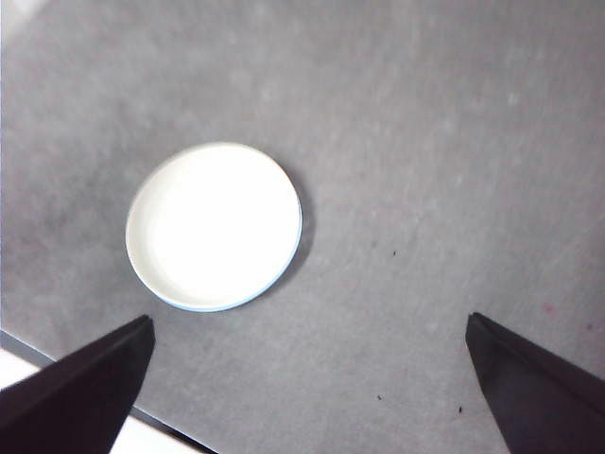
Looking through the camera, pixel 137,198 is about 52.2 centimetres away.
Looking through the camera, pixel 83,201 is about 56.8 centimetres away.
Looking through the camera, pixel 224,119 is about 59.7 centimetres away.
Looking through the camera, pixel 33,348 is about 48.7 centimetres away.
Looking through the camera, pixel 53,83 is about 68.1 centimetres away.
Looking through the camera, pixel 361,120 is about 55.9 centimetres away.
